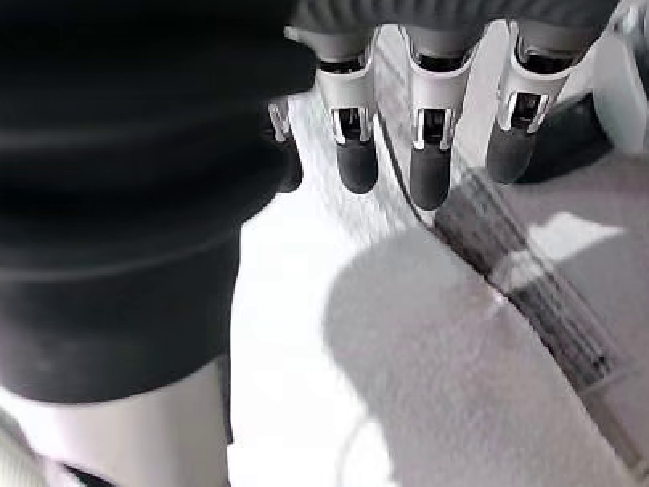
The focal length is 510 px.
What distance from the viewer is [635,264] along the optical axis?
21.03 inches

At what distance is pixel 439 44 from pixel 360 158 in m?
0.060

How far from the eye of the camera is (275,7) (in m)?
0.077

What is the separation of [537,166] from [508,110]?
0.446 m

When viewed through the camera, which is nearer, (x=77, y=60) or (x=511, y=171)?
(x=77, y=60)

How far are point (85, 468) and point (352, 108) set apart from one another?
0.134 meters

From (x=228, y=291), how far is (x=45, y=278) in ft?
0.093

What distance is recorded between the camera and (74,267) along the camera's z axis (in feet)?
0.231

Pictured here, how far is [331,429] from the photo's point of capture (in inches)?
13.57

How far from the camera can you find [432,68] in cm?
15.8

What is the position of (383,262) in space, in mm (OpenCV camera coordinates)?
(46, 15, 398)

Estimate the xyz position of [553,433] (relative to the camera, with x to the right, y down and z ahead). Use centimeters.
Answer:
(18.9, 15.6, 39.3)

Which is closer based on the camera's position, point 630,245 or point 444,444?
point 444,444

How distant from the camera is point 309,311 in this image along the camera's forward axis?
1.238ft

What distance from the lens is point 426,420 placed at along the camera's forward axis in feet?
1.154

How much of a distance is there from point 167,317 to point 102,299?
1.0 centimetres

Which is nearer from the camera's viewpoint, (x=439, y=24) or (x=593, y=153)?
(x=439, y=24)

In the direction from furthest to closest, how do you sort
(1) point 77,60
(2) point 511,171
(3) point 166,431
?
(2) point 511,171 → (3) point 166,431 → (1) point 77,60

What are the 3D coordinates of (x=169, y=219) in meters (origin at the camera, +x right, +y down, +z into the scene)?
(-0.021, -0.003, 0.074)

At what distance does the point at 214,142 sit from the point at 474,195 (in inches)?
22.17

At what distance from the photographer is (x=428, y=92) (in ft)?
0.545

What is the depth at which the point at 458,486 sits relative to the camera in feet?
1.113

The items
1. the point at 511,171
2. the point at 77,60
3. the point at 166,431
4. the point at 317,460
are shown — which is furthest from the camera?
the point at 317,460
